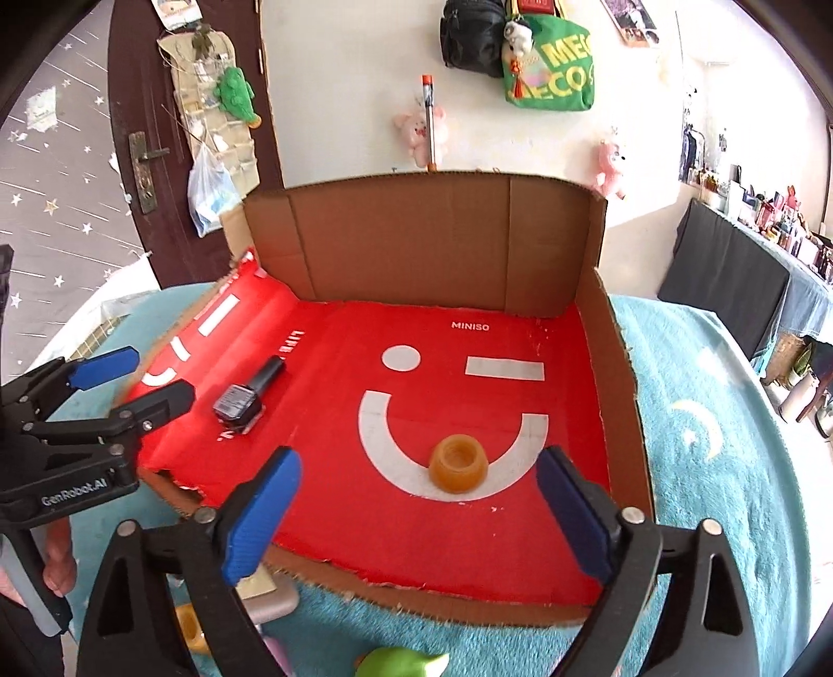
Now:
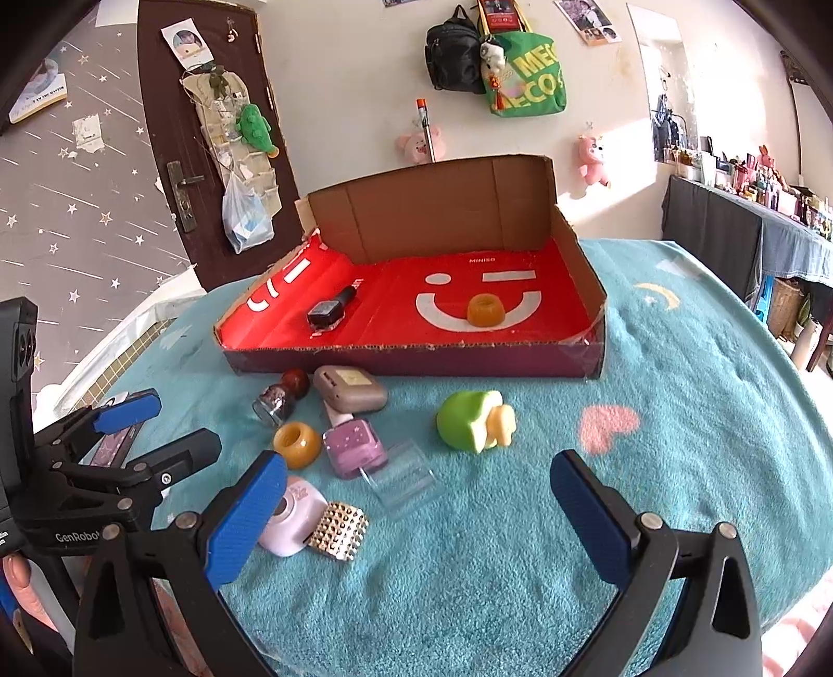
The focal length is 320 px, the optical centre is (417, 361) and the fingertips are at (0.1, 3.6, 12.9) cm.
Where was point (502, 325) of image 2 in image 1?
[480, 491]
